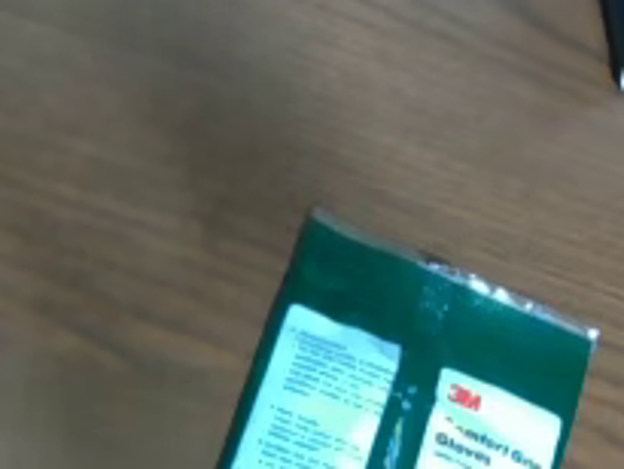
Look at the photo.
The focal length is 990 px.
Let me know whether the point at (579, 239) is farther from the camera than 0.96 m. no
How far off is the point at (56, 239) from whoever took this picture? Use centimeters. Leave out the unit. 40.7
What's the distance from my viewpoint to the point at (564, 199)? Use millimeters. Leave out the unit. 484
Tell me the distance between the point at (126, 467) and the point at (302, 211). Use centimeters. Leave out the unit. 13.8
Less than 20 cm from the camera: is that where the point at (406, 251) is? no
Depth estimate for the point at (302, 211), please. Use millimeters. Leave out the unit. 443
